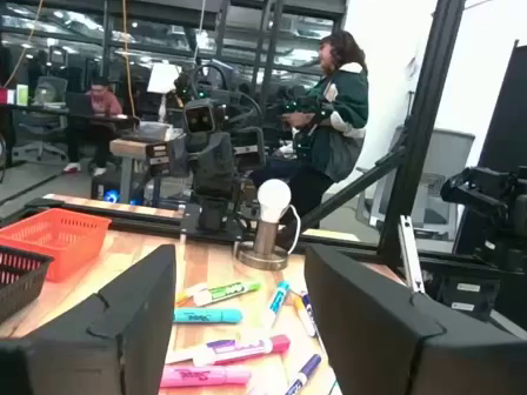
Looking at the white cap @ (273, 194), how wide is it in m? Answer: Roughly 0.054 m.
ok so the blue marker @ (302, 377) and the orange basket @ (61, 234), which one is further away from the camera in this shot Answer: The orange basket.
